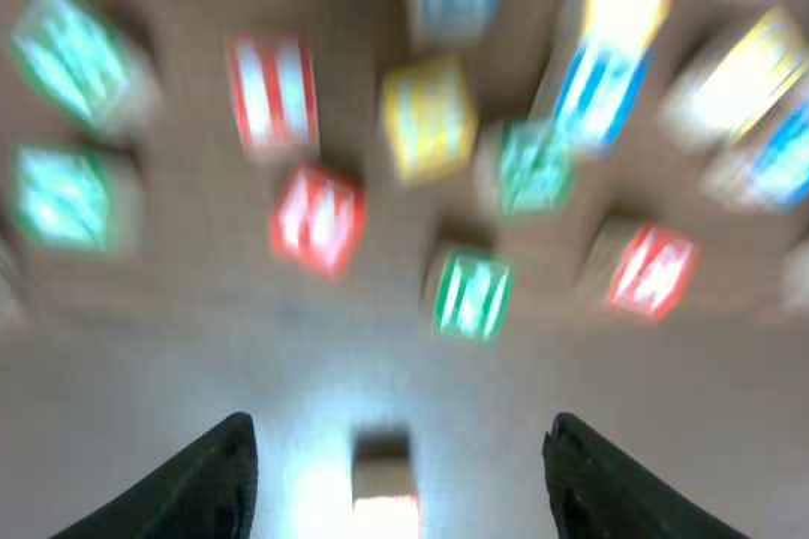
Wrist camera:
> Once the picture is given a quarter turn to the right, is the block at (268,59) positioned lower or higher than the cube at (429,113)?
higher
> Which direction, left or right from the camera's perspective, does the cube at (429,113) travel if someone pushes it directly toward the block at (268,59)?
left
